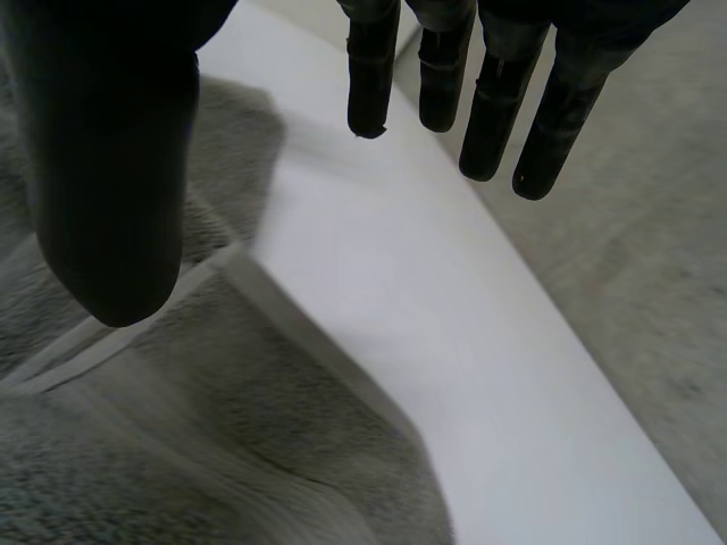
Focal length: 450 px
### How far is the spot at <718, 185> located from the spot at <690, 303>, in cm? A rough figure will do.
14

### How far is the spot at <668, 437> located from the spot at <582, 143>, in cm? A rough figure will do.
41

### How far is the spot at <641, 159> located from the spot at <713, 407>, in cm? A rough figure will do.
32

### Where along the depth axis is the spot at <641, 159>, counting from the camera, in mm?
592

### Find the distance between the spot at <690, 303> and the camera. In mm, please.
538

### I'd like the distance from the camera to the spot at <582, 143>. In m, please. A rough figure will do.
0.65

